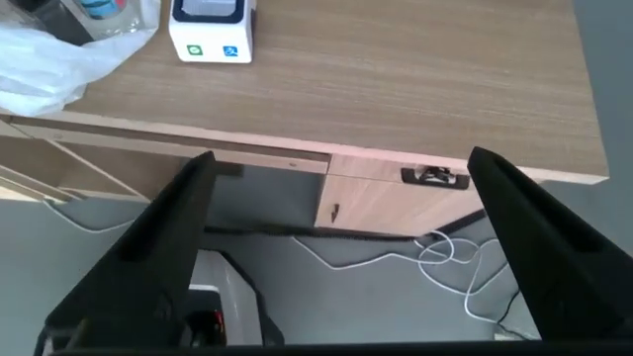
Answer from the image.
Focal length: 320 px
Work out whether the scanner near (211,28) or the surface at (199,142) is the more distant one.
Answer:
surface at (199,142)
